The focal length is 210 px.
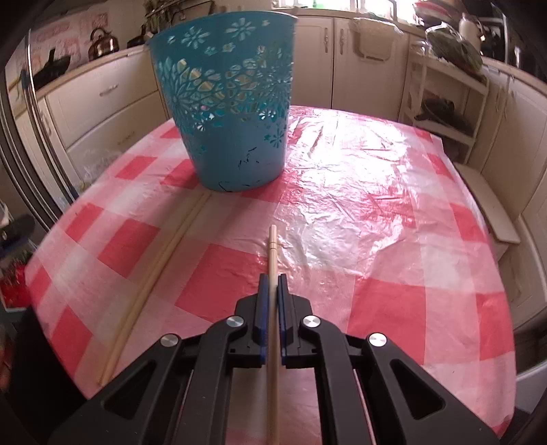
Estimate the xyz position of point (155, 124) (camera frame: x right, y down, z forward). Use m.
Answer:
(-0.817, -0.723, 1.152)

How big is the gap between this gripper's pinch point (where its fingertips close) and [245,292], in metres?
0.02

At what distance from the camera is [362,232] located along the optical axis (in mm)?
158

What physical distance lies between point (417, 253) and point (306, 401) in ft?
0.44

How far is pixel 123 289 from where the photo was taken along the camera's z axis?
13.1cm

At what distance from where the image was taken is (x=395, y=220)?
0.16 metres

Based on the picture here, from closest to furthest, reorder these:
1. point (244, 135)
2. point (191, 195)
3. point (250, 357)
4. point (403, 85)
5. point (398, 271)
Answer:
point (250, 357), point (398, 271), point (244, 135), point (191, 195), point (403, 85)

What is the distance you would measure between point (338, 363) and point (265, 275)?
0.07 metres

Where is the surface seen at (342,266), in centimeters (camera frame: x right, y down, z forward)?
(4.7, 2.6, 13.9)

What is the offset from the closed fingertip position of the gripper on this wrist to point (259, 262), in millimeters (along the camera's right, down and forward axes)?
(-11, -14, 18)

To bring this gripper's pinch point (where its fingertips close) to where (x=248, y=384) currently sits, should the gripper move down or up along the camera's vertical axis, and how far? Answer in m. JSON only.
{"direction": "down", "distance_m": 0.048}

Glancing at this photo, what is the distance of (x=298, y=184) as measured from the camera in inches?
8.00

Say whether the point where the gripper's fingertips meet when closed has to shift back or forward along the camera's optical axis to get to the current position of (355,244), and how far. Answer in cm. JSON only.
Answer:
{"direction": "forward", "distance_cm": 2.1}

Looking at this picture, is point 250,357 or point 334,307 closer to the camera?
point 250,357

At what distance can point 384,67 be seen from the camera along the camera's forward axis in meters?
0.68

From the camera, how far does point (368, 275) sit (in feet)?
0.43

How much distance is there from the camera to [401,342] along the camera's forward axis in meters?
0.10

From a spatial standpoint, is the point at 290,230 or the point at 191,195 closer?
the point at 290,230

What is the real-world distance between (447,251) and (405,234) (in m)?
0.04

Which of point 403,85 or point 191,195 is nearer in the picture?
point 191,195

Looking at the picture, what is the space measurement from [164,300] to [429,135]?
18.30 inches

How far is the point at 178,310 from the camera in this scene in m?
0.12

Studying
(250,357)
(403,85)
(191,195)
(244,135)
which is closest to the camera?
(250,357)

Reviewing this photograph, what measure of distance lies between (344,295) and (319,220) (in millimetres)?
68

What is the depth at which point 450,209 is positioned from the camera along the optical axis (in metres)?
0.17

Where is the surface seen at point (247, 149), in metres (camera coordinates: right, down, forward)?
(-0.022, -0.067, 0.167)

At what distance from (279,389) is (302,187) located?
16.9 cm
